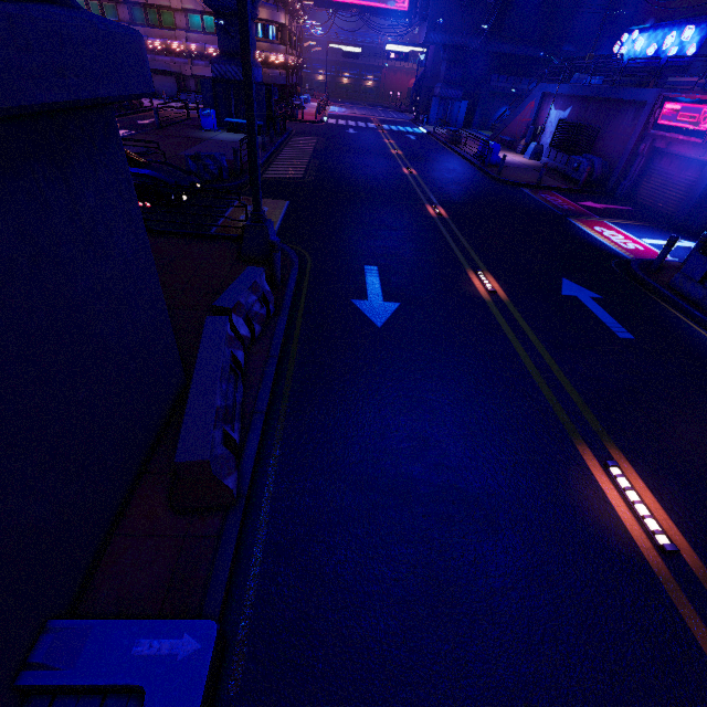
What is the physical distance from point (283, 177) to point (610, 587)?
17439 millimetres

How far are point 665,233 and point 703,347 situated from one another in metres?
10.1

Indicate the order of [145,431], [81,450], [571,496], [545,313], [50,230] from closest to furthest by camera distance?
[50,230] < [81,450] < [145,431] < [571,496] < [545,313]

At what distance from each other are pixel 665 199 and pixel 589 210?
423 cm

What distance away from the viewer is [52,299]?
2.62 metres

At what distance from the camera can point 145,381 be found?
13.3 ft

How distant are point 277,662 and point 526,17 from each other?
50829 millimetres

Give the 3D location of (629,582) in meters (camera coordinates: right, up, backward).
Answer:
(2.97, -2.47, -3.81)

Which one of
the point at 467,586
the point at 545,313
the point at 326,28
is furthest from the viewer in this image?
the point at 326,28

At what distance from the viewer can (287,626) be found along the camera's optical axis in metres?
3.23

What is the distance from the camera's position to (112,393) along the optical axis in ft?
11.2

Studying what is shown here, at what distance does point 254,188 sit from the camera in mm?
8000

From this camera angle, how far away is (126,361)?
11.9ft

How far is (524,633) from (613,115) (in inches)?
1062

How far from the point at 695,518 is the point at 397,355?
15.1ft

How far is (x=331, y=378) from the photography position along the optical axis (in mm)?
5906

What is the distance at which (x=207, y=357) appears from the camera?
4402mm

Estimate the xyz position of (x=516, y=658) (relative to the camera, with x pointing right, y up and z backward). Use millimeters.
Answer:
(1477, -2769, -3205)

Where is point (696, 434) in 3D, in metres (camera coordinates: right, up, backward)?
(5.51, -1.30, -5.68)

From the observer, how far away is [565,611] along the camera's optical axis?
354cm

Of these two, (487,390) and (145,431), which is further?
(487,390)

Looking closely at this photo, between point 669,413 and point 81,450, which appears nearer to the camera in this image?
point 81,450

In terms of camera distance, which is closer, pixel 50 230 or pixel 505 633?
pixel 50 230
